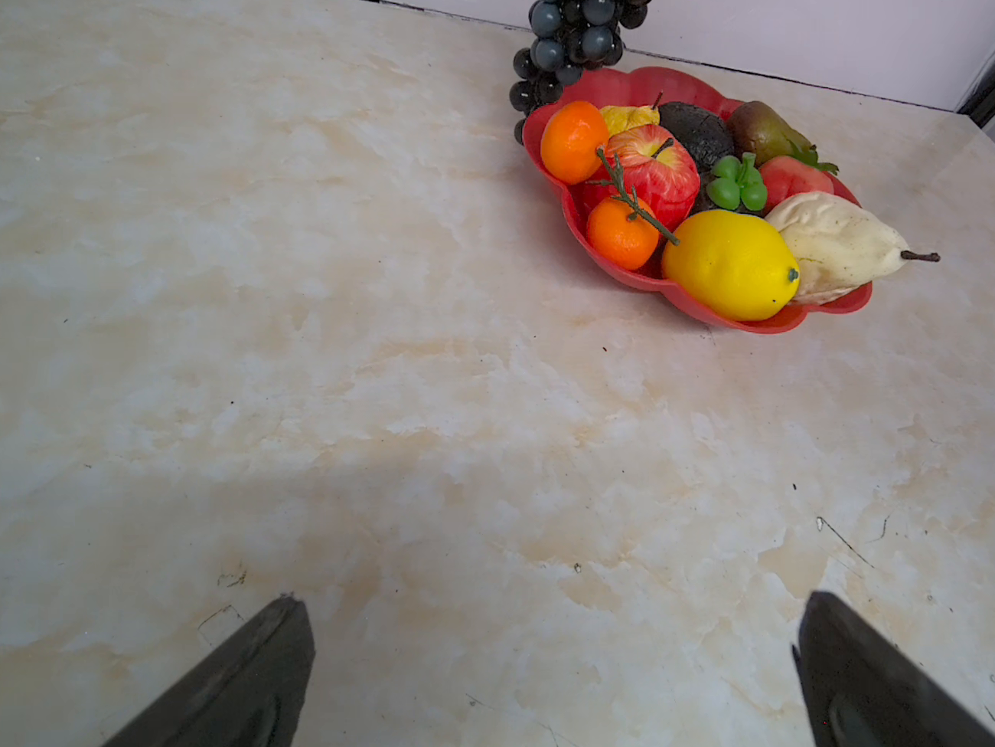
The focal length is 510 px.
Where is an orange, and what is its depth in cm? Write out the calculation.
Pixel: (573, 137)
Edge pixels: (543, 133), (597, 148)
Span in pixels = √((597 - 543)² + (148 - 133)²) = 56 px
Physical span ≈ 3.2 cm
Distance from the camera = focal length · physical span / span in pixels = 510 · 3.2 / 56 = 29.1 cm
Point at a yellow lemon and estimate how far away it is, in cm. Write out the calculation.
Pixel: (732, 262)
Edge pixels: (681, 224), (788, 301)
Span in pixels = √((788 - 681)² + (301 - 224)²) = 132 px
Physical span ≈ 7.2 cm
Distance from the camera = focal length · physical span / span in pixels = 510 · 7.2 / 132 = 27.8 cm
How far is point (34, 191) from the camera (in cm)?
27.2
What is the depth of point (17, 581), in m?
0.18
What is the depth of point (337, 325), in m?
0.27
